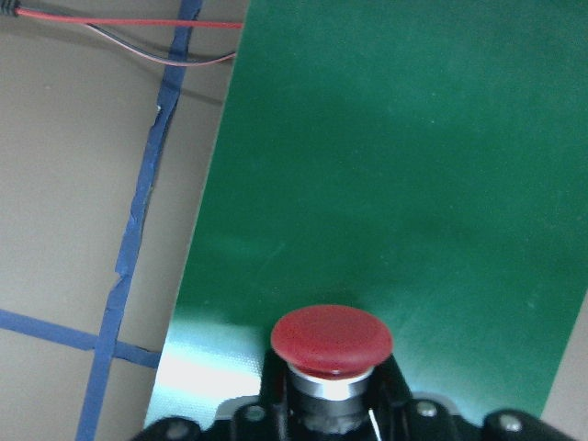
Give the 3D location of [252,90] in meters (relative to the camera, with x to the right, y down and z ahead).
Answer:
(-0.015, -0.046, 0.151)

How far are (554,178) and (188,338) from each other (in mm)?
148

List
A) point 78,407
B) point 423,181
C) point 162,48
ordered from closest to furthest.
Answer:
point 423,181 < point 162,48 < point 78,407

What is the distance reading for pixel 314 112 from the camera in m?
0.153

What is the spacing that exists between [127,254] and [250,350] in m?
0.101

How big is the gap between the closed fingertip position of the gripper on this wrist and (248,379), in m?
0.030

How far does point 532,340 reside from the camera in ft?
0.535

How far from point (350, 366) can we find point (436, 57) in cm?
11.0

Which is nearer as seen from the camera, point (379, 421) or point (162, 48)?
point (379, 421)

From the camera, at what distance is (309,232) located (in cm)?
15.7

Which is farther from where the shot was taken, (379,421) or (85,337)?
(85,337)

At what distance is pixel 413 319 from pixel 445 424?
0.187ft

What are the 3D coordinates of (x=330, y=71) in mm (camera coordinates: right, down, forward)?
(12, -53, 151)

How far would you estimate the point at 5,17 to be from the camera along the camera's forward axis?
0.682 ft

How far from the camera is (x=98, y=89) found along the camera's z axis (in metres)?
0.215

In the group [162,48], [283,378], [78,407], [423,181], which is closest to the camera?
[283,378]

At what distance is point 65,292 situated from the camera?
0.745 ft

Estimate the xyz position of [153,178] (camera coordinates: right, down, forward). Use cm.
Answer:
(-7.4, -2.2, 22.2)

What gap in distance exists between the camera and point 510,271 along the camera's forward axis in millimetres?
160

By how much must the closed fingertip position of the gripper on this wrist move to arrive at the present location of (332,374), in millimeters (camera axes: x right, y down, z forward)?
(0, -10, -26)

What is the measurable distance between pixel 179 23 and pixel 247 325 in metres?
0.150

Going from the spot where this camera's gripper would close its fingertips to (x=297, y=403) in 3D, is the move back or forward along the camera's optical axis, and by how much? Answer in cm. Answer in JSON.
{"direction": "back", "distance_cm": 2.5}

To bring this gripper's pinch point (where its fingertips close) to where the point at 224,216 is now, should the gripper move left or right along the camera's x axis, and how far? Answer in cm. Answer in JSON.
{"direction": "left", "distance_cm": 3.8}

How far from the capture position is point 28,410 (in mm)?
234

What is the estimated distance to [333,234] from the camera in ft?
0.517
